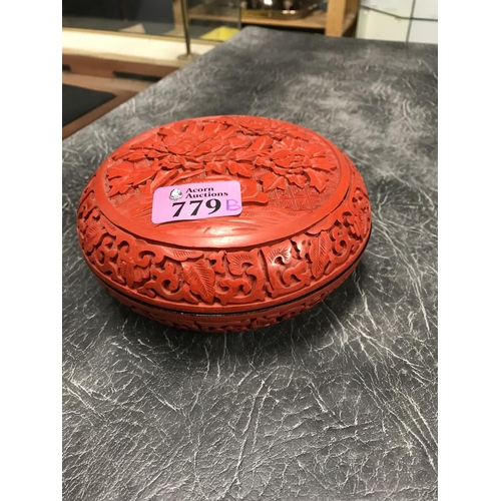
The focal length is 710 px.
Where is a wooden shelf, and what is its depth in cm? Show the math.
Position in the image: (303, 22)
Edges: (188, 14), (353, 22)
Apparent span = √((353 - 188)² + (22 - 14)²) = 165 px
Physical span ≈ 45.0 cm
Depth = focal length × physical span / apparent span = 710 × 45.0 / 165 = 193.6 cm
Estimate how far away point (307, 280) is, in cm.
90.4
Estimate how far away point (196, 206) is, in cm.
90.9
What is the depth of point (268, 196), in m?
0.921
